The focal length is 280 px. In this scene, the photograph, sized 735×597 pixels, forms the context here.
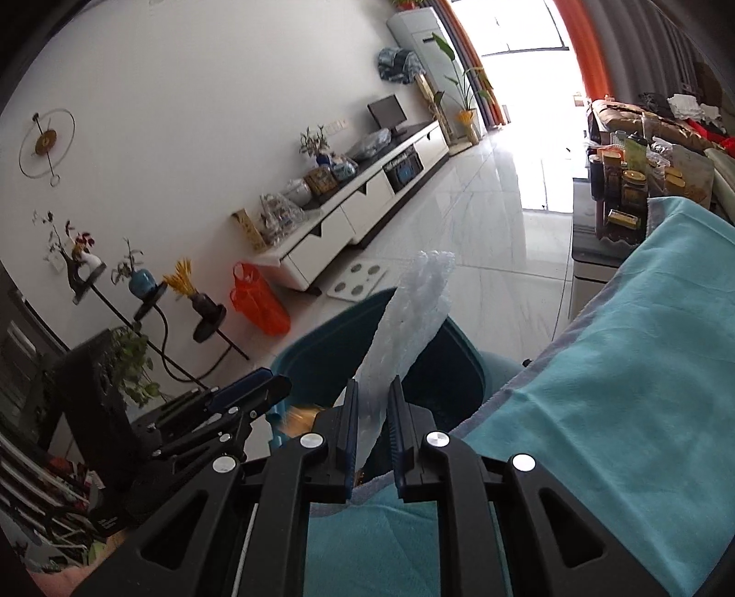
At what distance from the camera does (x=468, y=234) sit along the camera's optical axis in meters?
1.403

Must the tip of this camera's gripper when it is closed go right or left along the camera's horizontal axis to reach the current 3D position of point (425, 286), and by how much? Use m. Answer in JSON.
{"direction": "right", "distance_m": 0.023}

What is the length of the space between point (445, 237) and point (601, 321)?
144.2 centimetres

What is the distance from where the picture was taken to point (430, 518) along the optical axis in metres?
0.097

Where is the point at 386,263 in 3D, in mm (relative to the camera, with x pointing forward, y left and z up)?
(1521, -87, 304)

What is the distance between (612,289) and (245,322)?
1.709 meters

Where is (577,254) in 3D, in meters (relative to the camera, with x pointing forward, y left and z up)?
(0.537, -0.503, 0.159)

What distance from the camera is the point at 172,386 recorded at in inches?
50.24

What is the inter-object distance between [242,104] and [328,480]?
2.004 meters

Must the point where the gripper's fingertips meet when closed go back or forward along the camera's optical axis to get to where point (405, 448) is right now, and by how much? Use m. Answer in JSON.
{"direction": "back", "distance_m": 0.052}

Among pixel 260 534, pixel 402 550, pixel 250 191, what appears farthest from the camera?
pixel 250 191

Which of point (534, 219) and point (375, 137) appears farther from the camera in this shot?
point (375, 137)

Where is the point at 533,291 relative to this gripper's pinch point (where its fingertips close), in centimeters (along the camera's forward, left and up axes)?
(85.4, -64.5, 14.7)

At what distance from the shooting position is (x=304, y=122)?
5.236ft

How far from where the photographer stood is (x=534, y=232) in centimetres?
120.8

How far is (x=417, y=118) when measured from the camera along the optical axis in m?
2.299

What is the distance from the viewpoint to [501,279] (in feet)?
3.604

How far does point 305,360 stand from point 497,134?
3195 mm

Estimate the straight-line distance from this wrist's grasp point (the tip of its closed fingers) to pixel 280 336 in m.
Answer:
1.442

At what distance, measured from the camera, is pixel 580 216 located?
2.013 feet

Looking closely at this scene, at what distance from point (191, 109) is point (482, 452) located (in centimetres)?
195.0

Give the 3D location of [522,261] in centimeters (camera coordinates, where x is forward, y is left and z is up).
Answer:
(111.3, -68.2, 26.0)

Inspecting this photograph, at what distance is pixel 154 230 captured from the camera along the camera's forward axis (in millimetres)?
1143

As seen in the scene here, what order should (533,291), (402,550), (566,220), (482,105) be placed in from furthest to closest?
(482,105), (566,220), (533,291), (402,550)

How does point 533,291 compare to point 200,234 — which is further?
point 200,234

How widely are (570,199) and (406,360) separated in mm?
1765
